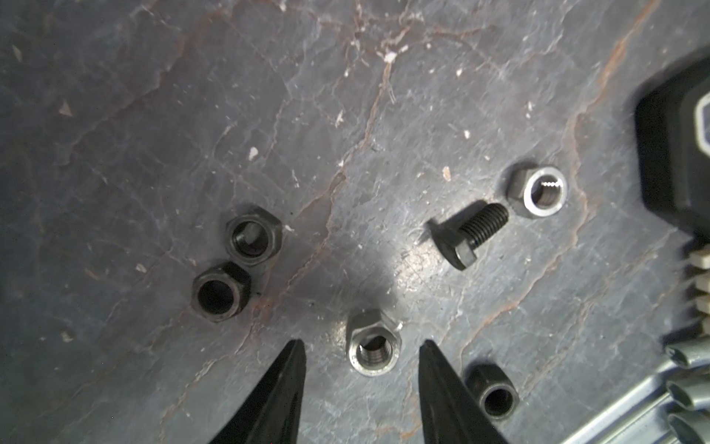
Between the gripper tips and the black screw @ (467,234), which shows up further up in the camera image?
The black screw @ (467,234).

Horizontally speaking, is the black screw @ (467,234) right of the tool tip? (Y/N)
Y.

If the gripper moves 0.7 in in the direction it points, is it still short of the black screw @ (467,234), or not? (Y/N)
Y.

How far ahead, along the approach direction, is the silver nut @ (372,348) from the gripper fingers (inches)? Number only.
0.8

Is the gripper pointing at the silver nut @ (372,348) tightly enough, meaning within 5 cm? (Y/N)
Y.

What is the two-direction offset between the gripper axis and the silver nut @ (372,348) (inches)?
right: 0.3, then down: 0.8

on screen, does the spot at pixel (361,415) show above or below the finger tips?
Below.

